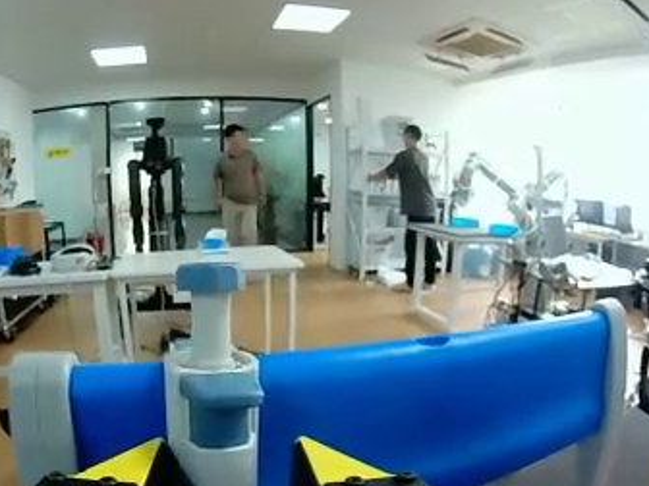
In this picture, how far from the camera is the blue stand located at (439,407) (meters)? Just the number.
0.143
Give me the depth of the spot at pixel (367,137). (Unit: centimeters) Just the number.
471.2
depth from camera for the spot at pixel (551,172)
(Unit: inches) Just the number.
121.9
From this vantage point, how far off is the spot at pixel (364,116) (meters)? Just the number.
4.688
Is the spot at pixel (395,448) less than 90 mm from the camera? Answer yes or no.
no
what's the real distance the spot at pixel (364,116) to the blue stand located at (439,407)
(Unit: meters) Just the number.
4.822
